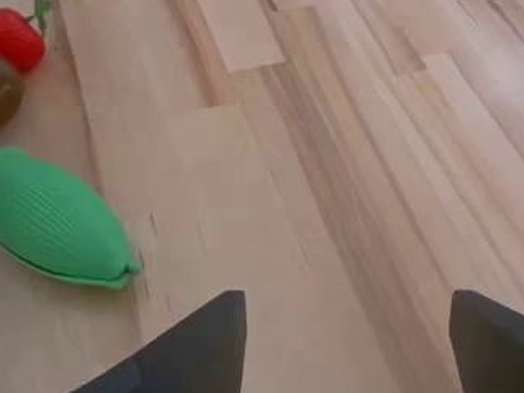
Would the gripper have to move left or right to meet the bumpy green pod? Left
How far past the fingertips, in the pointing direction, is the bumpy green pod? 126mm
